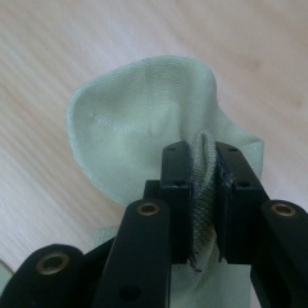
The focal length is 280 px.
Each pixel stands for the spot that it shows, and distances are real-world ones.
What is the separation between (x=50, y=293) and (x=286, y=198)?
167 millimetres

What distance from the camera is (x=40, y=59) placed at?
0.642 feet

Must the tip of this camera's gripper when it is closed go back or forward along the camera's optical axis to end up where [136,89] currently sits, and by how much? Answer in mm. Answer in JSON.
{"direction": "forward", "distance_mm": 28}

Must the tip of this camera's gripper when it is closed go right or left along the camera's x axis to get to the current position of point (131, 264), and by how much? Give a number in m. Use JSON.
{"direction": "left", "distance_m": 0.020}

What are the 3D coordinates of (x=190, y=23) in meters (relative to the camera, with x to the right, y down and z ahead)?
(0.028, -0.100, 0.212)

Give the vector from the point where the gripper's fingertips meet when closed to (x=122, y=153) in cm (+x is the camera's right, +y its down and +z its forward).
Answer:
(-3.0, -0.7, 2.0)

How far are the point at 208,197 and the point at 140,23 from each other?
6.51 inches

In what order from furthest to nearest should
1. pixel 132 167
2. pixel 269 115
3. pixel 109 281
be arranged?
1. pixel 269 115
2. pixel 132 167
3. pixel 109 281

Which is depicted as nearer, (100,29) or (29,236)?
(29,236)

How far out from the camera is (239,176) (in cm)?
7.7

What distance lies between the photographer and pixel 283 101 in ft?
0.652

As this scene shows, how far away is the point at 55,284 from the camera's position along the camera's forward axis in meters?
0.053

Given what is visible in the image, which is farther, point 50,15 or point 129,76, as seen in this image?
point 50,15

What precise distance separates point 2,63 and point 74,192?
0.335ft

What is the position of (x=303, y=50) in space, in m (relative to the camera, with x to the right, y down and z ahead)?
(0.118, -0.082, 0.212)

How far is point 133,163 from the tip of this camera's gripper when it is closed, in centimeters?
3.2

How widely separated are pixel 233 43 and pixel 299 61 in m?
0.054

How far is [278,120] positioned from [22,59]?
183 mm

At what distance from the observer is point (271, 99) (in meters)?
0.198

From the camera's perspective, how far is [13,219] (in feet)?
0.547

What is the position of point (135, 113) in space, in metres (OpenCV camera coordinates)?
(-0.009, -0.020, 0.136)

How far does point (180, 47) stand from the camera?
20.5 centimetres

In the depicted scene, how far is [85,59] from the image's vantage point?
0.198m

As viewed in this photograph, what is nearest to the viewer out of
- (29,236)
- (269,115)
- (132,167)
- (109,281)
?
(109,281)

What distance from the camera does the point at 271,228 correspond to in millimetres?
62

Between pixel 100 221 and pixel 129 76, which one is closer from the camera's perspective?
pixel 129 76

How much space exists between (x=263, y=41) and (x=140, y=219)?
7.87 inches
